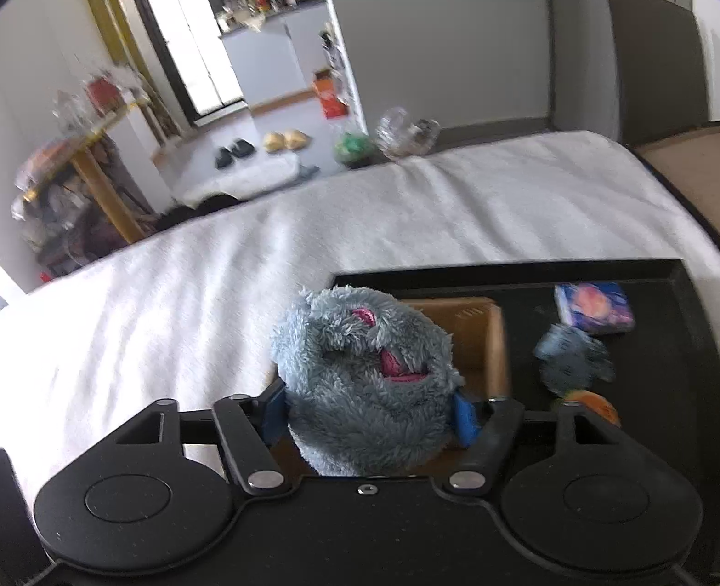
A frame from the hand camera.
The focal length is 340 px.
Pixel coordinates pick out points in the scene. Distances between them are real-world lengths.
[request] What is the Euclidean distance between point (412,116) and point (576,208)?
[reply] approximately 110.3cm
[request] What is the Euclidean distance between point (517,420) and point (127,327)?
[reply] approximately 55.1cm
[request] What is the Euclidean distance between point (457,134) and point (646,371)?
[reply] approximately 133.6cm
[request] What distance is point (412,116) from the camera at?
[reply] approximately 128.0cm
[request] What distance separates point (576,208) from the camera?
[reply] approximately 37.2cm
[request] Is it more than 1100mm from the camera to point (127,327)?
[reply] no
